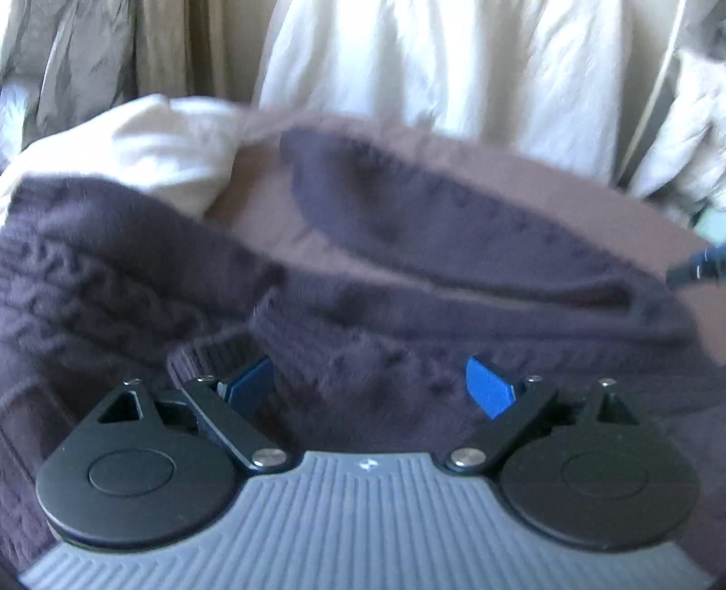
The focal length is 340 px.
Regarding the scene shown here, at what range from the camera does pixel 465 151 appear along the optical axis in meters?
0.420

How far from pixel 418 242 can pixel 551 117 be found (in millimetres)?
545

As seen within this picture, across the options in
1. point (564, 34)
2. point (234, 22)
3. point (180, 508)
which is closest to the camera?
point (180, 508)

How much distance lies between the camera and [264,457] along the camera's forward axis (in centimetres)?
6.2

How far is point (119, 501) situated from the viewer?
40 mm

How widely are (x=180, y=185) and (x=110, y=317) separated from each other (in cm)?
12.2

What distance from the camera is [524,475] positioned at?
5.3cm

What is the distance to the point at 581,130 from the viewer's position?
0.566 metres

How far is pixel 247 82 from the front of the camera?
31.80 inches

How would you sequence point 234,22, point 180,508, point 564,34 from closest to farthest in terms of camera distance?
point 180,508 → point 564,34 → point 234,22

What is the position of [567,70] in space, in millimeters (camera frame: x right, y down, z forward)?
(410, -468, 501)

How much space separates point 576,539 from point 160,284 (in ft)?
0.776

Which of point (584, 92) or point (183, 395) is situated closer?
point (183, 395)

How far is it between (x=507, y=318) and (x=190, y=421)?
23.1 cm

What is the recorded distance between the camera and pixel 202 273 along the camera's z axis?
0.211 m

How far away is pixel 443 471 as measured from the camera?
59mm

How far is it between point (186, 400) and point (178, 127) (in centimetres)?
28.7

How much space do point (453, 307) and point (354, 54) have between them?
64.5cm

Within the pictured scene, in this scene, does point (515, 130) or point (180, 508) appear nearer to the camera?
point (180, 508)

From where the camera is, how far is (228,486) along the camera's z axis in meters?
0.051

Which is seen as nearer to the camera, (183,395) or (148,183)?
(183,395)

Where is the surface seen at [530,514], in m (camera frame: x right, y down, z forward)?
(0.026, 0.036, 0.043)

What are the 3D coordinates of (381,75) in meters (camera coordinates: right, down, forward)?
(0.023, -0.467, 0.611)
